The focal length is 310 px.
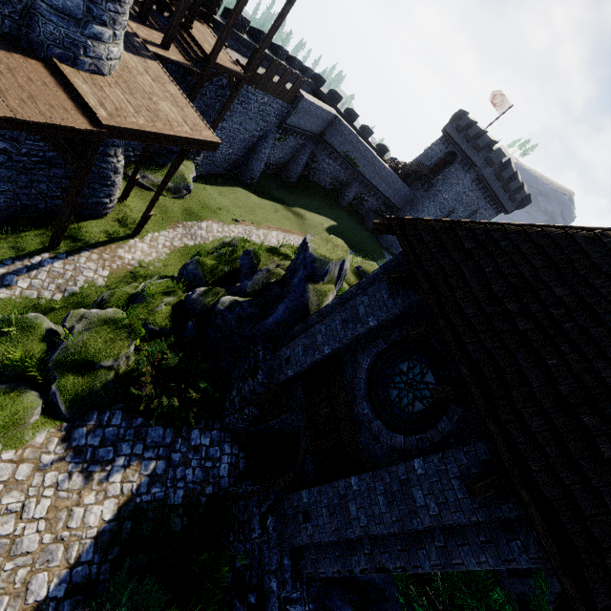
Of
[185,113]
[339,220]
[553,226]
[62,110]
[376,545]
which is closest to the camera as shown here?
[376,545]

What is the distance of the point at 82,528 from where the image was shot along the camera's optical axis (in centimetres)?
666

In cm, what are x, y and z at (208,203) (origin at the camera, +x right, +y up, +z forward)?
(-675, 708, 2127)

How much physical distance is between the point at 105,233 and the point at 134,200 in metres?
3.66

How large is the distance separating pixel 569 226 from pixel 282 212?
25867mm

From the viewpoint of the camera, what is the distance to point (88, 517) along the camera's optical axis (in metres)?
6.81

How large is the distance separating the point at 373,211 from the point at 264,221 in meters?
23.8

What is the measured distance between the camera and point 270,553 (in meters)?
7.00

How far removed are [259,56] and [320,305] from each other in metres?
16.3

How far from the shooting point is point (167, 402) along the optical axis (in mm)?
8008

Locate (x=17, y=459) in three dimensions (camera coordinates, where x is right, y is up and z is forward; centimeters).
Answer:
(-626, -335, 664)

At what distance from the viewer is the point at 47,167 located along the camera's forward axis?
10.9 m

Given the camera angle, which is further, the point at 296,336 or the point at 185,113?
the point at 185,113

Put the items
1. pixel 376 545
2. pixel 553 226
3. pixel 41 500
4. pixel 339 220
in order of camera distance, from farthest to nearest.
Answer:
pixel 339 220 > pixel 41 500 > pixel 553 226 > pixel 376 545

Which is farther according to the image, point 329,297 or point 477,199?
point 477,199

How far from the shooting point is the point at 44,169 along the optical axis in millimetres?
10852

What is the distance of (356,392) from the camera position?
7148 mm

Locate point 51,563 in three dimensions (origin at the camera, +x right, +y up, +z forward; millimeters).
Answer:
(-5104, -5181, 6129)

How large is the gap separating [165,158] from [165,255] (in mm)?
7032

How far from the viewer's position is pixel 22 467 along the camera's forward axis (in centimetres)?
663

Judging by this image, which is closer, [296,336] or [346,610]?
[346,610]

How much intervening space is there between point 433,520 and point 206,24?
25.4 metres

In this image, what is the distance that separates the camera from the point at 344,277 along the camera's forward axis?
12.1 m
